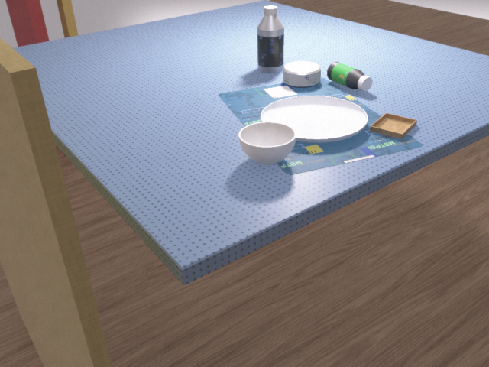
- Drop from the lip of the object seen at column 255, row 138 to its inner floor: 0.04 m
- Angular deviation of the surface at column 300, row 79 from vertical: 1 degree
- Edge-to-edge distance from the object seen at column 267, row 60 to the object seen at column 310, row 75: 0.04 m
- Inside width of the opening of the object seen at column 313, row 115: 0.19 m
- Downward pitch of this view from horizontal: 32 degrees
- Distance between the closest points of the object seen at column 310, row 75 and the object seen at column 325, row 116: 0.08 m
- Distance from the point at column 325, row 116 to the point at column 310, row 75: 0.16 m
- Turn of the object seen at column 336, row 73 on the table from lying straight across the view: 58 degrees
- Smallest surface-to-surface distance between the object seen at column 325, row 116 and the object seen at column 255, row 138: 0.02 m
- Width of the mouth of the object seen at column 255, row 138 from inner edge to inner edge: 0.09 m
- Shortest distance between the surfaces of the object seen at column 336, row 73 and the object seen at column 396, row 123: 0.12 m
